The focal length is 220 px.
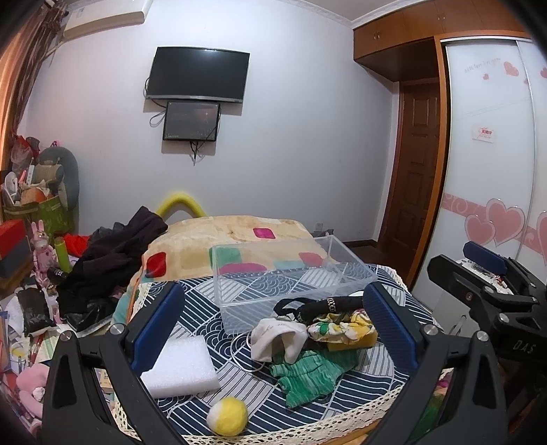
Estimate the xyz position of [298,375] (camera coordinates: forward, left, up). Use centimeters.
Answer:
(20.8, -3.0, -18.1)

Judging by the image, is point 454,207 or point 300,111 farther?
point 300,111

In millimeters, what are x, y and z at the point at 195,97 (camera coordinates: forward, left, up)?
(1262, 548, 882)

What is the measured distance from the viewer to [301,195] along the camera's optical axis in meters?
1.893

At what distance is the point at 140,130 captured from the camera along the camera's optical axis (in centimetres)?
124.8

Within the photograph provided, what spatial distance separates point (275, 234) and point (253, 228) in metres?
0.107

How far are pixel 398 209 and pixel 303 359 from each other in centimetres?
226.9

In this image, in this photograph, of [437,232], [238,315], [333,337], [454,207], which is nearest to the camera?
[333,337]

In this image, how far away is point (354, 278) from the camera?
37.3cm

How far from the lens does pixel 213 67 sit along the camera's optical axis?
1.224 meters

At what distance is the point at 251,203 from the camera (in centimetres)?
175.3

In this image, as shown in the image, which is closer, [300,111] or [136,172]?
[136,172]

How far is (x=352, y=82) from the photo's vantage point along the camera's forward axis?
1696mm

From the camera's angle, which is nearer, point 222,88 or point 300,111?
point 222,88

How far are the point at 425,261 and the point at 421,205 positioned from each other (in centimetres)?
81.5

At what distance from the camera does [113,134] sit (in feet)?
3.837

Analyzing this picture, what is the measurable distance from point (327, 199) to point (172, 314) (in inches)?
79.38

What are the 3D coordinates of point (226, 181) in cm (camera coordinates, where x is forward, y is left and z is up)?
(162.0, 36.5, 31.5)

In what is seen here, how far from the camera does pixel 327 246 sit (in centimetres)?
46.4

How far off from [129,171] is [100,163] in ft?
0.887

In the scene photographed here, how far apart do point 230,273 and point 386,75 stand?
8.377 ft

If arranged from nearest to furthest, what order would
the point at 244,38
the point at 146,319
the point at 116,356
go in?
the point at 116,356 → the point at 146,319 → the point at 244,38

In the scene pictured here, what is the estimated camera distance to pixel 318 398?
19.3 cm
